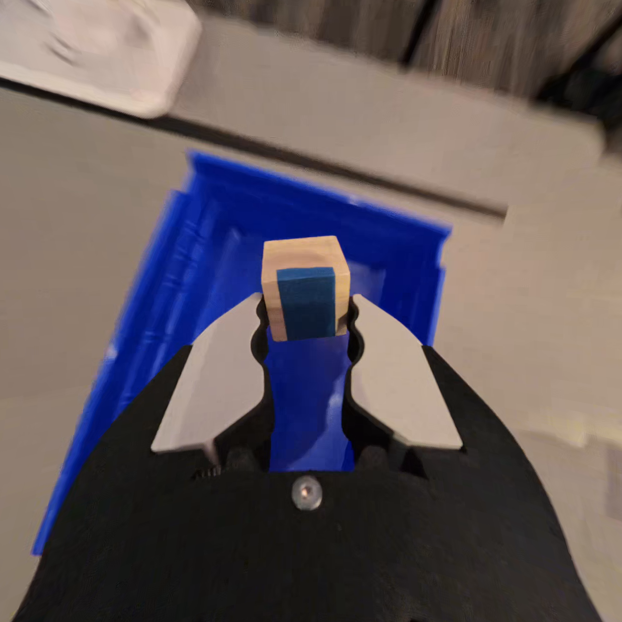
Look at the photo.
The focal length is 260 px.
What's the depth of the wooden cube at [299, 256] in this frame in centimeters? 12.3
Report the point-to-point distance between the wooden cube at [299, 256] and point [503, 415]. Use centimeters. 30.9
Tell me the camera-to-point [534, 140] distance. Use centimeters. 34.8
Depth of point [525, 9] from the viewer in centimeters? 132.9
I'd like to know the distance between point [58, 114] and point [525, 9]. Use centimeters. 216.6
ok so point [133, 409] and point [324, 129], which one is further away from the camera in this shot point [324, 129]
